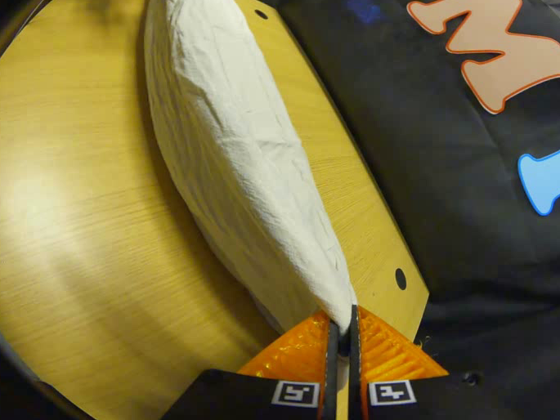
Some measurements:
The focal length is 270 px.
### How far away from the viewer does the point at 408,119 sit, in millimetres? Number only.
552

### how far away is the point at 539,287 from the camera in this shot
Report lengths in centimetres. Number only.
41.8

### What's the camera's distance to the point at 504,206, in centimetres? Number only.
44.7

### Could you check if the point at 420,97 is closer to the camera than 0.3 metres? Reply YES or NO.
NO

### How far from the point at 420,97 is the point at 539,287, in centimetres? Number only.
67.4

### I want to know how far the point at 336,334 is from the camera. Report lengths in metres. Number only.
0.107

